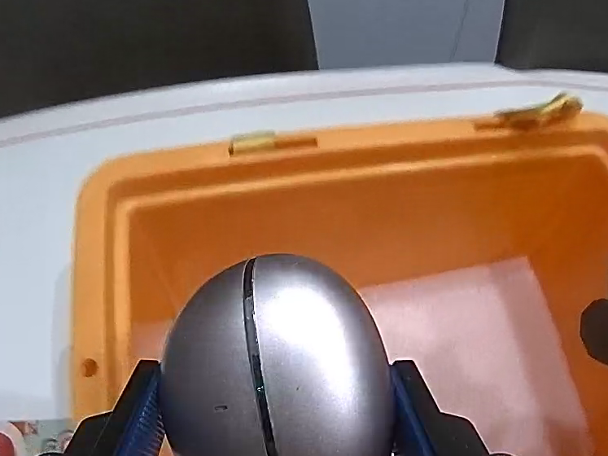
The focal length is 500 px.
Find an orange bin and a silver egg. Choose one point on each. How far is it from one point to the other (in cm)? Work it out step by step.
Orange bin: at (404, 201), depth ≈ 25.1 cm
Silver egg: at (273, 392), depth ≈ 9.3 cm
Offset in the image plane ≈ 8.4 cm
Depth offset = 25.1 − 9.3 = 15.8 cm
Distance = √(offset in the image plane² + depth offset²) = √(8.4² + 15.8²) = 17.9 cm
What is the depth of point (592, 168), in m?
0.247
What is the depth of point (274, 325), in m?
0.098
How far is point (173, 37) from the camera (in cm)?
47.8
